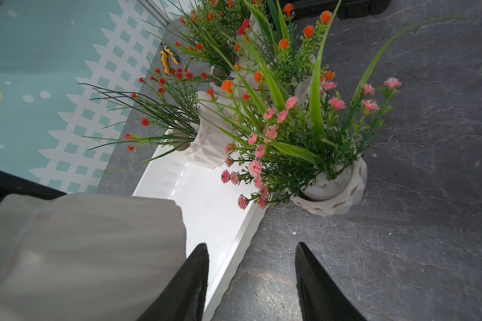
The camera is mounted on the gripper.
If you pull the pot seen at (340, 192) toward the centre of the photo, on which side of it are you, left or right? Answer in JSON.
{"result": "left"}
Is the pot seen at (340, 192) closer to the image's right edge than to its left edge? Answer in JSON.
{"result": "yes"}
